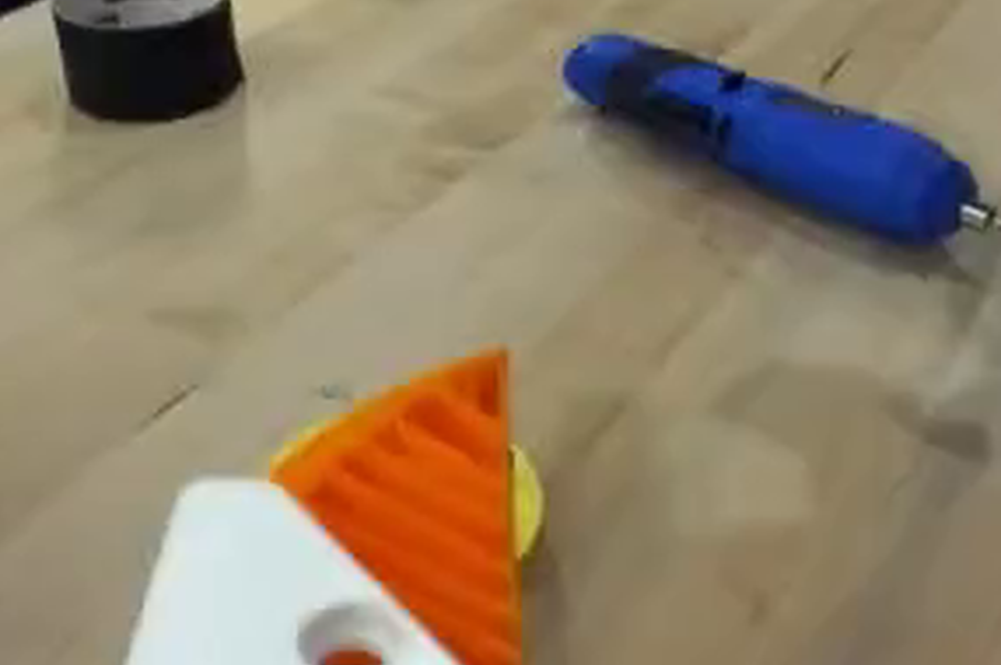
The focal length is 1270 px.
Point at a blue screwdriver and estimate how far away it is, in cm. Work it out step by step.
Pixel: (813, 152)
Opposite edges: (772, 191), (806, 96)
Apparent size = sqrt((806 - 772)^2 + (191 - 96)^2) = 101 px
Physical size ≈ 4.4 cm
Distance = focal length * physical size / apparent size = 1270 * 4.4 / 101 = 55.3 cm
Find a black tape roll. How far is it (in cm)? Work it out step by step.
Pixel: (145, 15)
Opposite edges: (64, 55), (233, 28)
Apparent size = sqrt((233 - 64)^2 + (55 - 28)^2) = 171 px
Physical size ≈ 8.1 cm
Distance = focal length * physical size / apparent size = 1270 * 8.1 / 171 = 60.2 cm
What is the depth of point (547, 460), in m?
0.43
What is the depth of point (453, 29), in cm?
71.6
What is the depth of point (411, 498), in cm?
16.5
